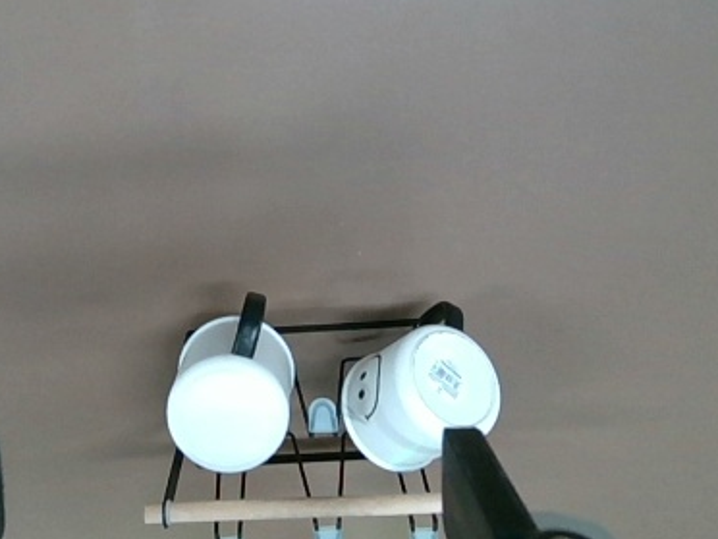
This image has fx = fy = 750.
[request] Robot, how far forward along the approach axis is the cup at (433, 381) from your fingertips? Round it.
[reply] approximately 35 cm
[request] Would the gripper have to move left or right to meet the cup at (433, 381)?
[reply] right
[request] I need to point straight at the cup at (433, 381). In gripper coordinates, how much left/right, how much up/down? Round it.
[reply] right 13 cm, down 13 cm
